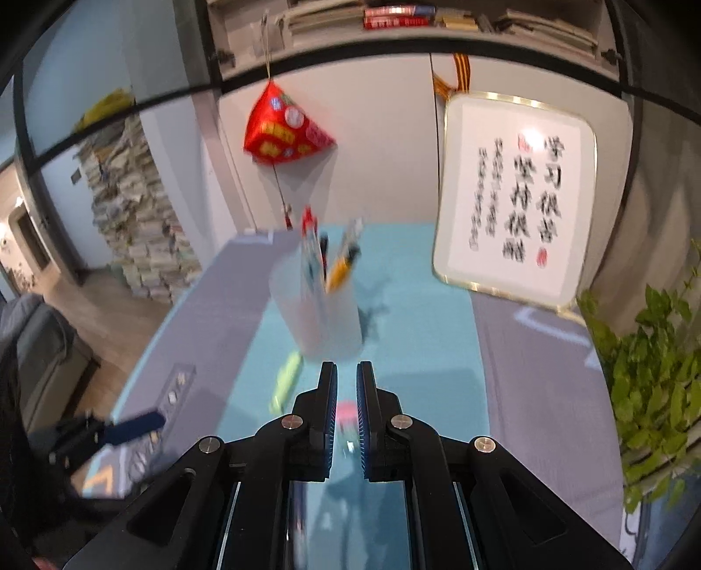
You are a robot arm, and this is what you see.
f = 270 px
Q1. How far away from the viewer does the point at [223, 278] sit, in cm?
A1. 40.7

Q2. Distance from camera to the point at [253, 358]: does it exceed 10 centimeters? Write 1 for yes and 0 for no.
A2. 1

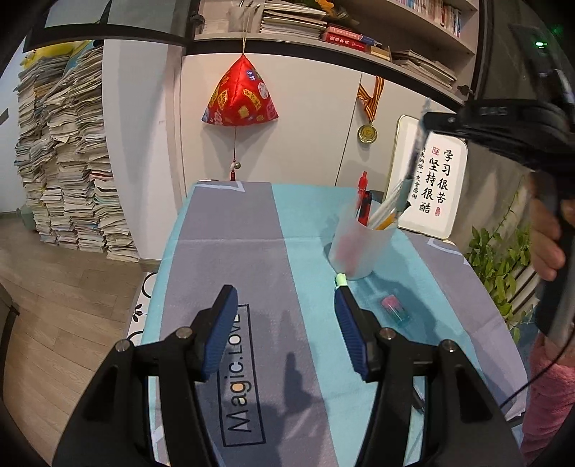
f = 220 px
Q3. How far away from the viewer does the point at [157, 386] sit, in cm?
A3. 15.0

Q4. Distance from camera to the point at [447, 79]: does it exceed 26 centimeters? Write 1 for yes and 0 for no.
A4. 1

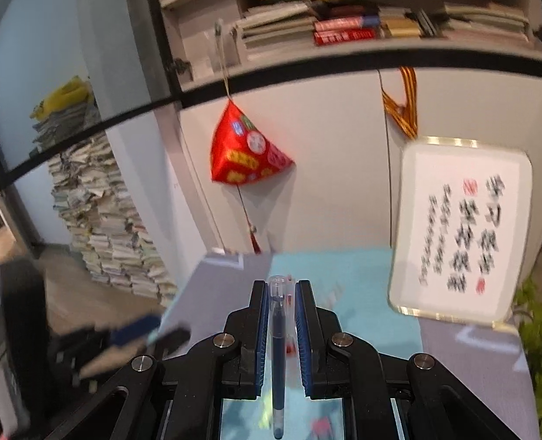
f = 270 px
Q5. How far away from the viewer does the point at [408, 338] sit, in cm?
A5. 30.4

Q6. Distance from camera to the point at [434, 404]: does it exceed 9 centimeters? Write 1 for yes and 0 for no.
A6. 0

